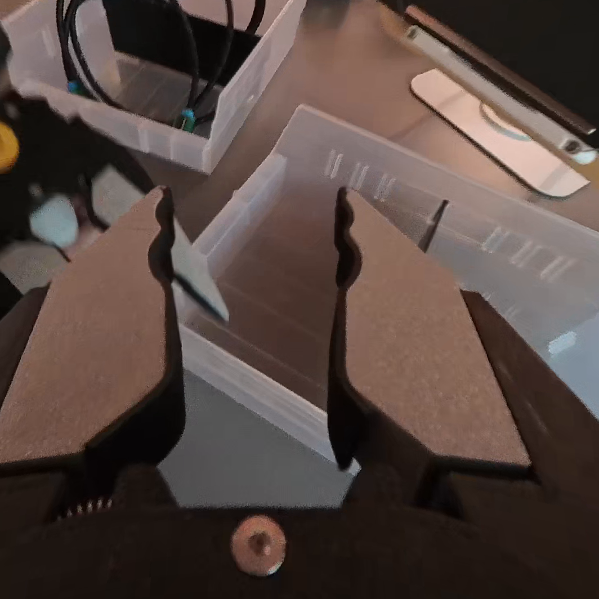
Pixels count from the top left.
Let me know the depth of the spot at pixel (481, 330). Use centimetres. roughly 8.9 centimetres
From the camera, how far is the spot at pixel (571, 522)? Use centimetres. roughly 6.4 centimetres
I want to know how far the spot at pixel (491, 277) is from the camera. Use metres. roughly 0.389 metres
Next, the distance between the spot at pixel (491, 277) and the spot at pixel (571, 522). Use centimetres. roughly 35.0 centimetres
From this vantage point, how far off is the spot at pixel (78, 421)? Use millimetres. roughly 67 millimetres
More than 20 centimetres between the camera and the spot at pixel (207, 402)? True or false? true
